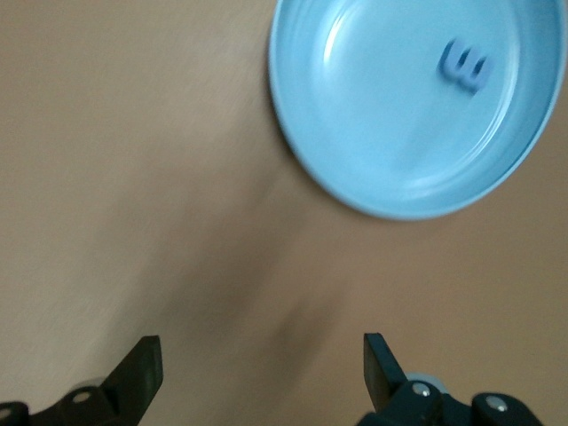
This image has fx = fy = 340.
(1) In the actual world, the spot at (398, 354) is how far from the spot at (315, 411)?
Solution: 8.3 centimetres
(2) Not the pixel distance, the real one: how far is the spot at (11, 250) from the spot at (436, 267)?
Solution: 30.2 centimetres
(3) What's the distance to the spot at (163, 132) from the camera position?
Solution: 22.1 centimetres
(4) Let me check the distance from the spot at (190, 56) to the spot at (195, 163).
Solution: 6.7 centimetres
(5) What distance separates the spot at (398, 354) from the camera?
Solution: 28.2 centimetres
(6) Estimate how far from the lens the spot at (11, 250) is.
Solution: 22.0 centimetres
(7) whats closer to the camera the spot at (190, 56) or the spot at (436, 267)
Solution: the spot at (190, 56)
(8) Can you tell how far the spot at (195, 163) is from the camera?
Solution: 22.8 centimetres
